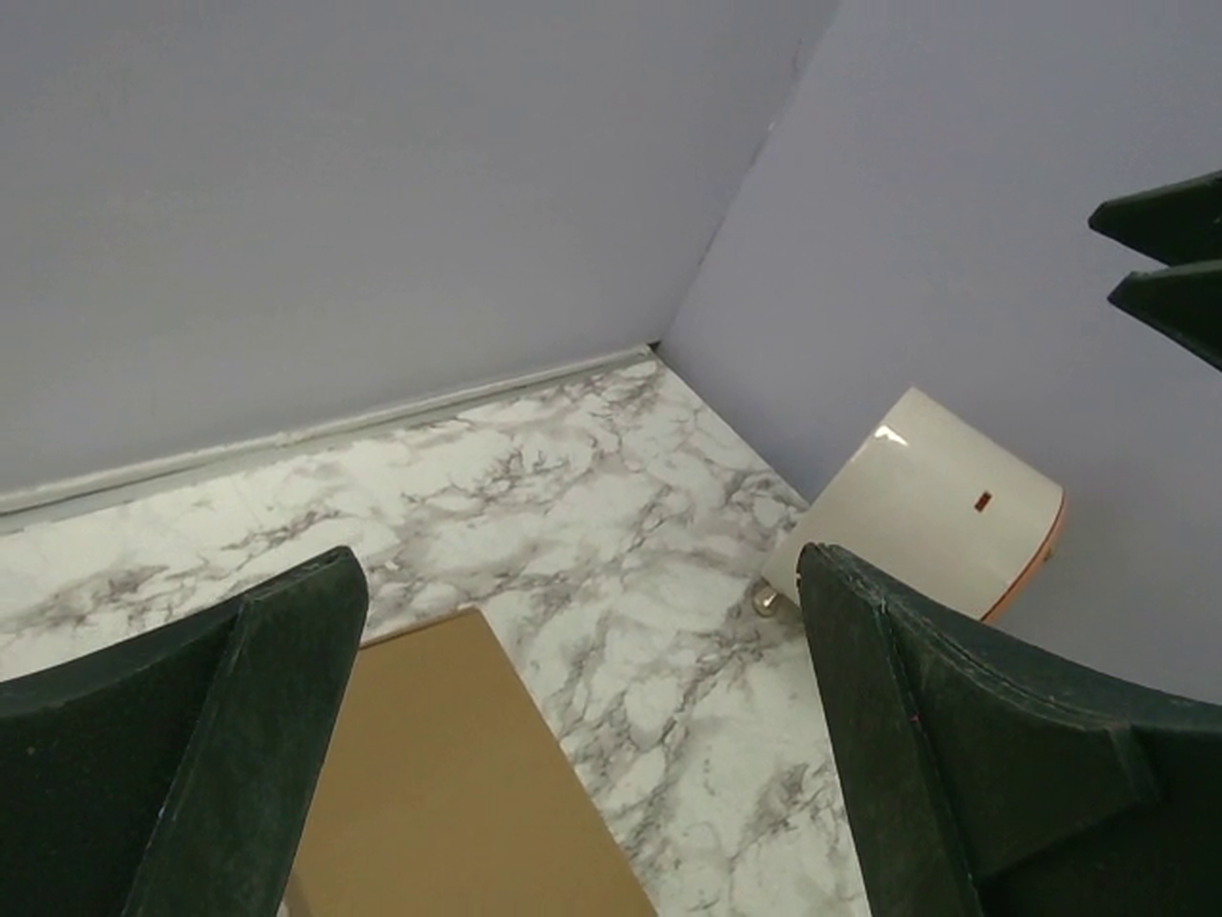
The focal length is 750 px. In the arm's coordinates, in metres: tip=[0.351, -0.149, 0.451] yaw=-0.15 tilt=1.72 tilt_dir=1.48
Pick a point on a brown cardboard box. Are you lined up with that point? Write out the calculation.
Brown cardboard box: at (451, 807)
Going straight down, the gripper lands: below the picture
Gap right in the picture ≈ 0.039 m
Gap up in the picture ≈ 0.117 m
Picture right, in the arm's axes = (cos(yaw), sin(yaw)) = (cos(-0.15), sin(-0.15)) = (0.989, -0.149)
Picture up, in the arm's axes = (-sin(yaw), cos(yaw)) = (0.149, 0.989)
Move = gap right · picture right + gap up · picture up = 0.039 · (0.989, -0.149) + 0.117 · (0.149, 0.989) = (0.056, 0.110) m
Target = tip + move = (0.351, -0.149) + (0.056, 0.110) = (0.407, -0.039) m
Length of the move = √(0.056² + 0.110²) = 0.123 m
Lined up (within 0.02 m)? 0.123 ≥ 0.02, so no
